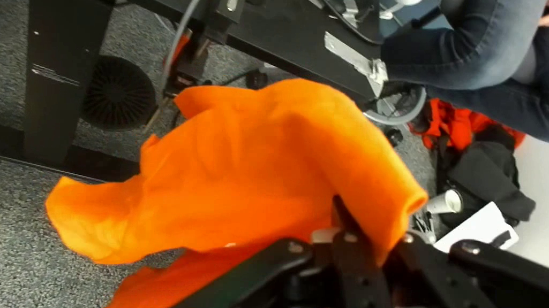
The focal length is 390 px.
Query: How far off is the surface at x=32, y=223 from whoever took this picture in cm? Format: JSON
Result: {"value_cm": 89.1}
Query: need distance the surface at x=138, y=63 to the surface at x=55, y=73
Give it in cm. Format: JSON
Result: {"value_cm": 61.6}
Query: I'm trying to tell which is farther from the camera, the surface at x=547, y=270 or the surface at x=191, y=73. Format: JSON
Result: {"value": "surface at x=191, y=73"}
